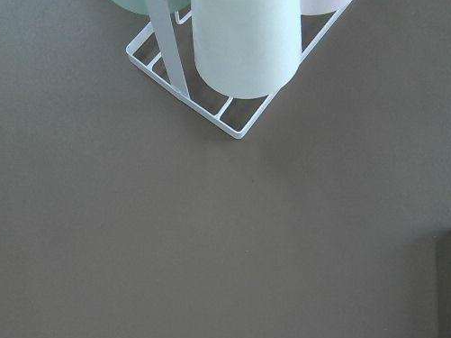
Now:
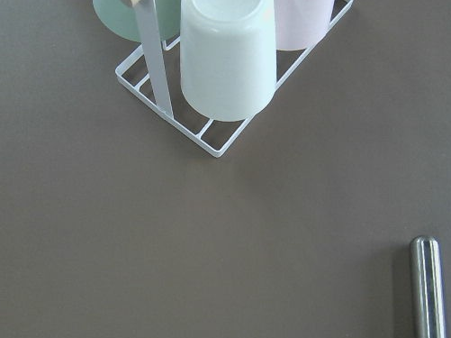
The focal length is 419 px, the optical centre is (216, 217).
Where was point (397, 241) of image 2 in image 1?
[441, 225]
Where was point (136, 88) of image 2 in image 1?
[149, 68]
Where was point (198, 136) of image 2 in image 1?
[217, 117]
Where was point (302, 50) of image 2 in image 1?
[331, 14]
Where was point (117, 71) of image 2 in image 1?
[128, 50]
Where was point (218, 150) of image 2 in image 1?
[239, 130]
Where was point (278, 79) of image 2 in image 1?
[304, 49]
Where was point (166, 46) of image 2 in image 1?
[178, 19]
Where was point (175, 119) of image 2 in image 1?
[192, 99]
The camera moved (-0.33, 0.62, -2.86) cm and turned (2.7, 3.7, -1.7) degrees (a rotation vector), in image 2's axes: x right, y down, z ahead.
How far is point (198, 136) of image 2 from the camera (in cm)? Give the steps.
Same point in image 1: (217, 117)
Lens distortion: small
With the camera's turn undone = (217, 117) rotated by (-2.7, -3.7, 1.7) degrees = (193, 137)
Shift in x = 193 - 198 = -5 px, too small to triangulate
Depth ~ 39.9 cm
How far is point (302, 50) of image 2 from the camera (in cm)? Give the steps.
Same point in image 1: (331, 14)
Lens distortion: small
With the camera's turn undone = (331, 14) rotated by (-2.7, -3.7, 1.7) degrees = (306, 44)
Shift in y = 44 - 50 = -6 px, too small to triangulate
Depth ~ 42.9 cm
